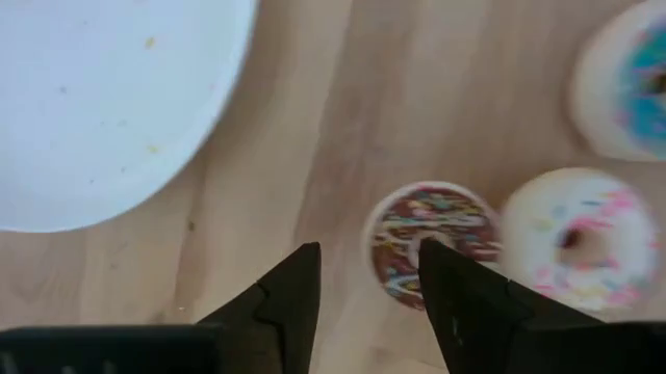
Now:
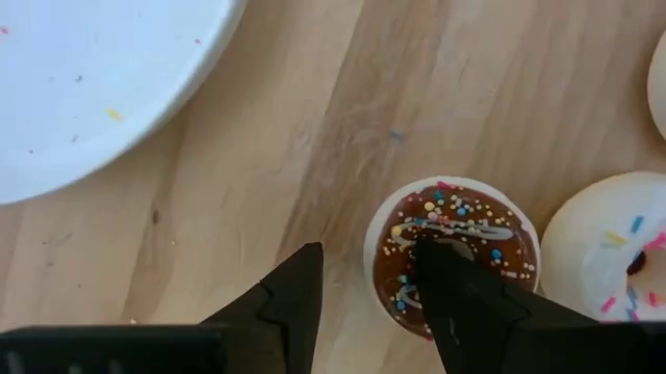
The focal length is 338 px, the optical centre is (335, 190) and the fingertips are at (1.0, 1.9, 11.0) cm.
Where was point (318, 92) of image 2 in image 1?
[312, 121]
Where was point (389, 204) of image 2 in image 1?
[381, 205]
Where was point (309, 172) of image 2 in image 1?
[309, 184]
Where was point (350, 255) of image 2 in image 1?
[348, 247]
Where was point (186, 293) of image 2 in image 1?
[222, 282]
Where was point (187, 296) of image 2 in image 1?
[223, 285]
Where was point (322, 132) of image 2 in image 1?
[316, 151]
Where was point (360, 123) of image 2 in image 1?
[347, 141]
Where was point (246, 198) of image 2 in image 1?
[261, 207]
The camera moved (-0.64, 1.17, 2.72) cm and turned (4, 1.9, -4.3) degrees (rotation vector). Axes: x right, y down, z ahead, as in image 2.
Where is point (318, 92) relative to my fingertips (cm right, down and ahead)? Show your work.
Same point in image 1: (312, 121)
Lens distortion: small
With the camera's turn undone = (312, 121) rotated by (-4, -1.9, 4.3) degrees = (305, 143)
Disparity in y = 143 - 92 = 51 px
Pixels from centre = 143 - 190 = -47 px
Depth = (focal length * move down - pixels from centre * move ahead) / disparity = (338 * 1.17 - (-47) * 2.72) / 51 = (395.46 - (-127.84)) / 51 = 523.3 / 51 = 10.3 cm
Right of the camera = (x - centre x) * depth / focal length = (318 - 335) * 10.3 / 338 = -0.5 cm
Down from the camera = (y - centre y) * depth / focal length = (92 - 190) * 10.3 / 338 = -3.0 cm
Offset = (right, down, depth) - fingertips = (-0.5, -3.0, 10.3) - (1.0, 1.9, 11.0) = (-1.5, -4.9, -0.7) cm
Between the fingers? no
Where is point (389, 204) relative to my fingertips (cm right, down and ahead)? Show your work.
Same point in image 1: (381, 205)
Lens distortion: small
With the camera's turn undone = (381, 205) rotated by (-4, -1.9, 4.3) degrees = (368, 232)
Disparity in y = 232 - 204 = 28 px
Pixels from centre = 232 - 190 = 42 px
Depth = (focal length * move down - pixels from centre * move ahead) / disparity = (338 * 1.17 - 42 * 2.72) / 28 = (395.46 - 114.24) / 28 = 281.22 / 28 = 10.0 cm
Right of the camera = (x - centre x) * depth / focal length = (389 - 335) * 10.0 / 338 = 1.6 cm
Down from the camera = (y - centre y) * depth / focal length = (204 - 190) * 10.0 / 338 = 0.4 cm
Offset = (right, down, depth) - fingertips = (1.6, 0.4, 10.0) - (1.0, 1.9, 11.0) = (0.6, -1.5, -1.0) cm
Between the fingers? maybe
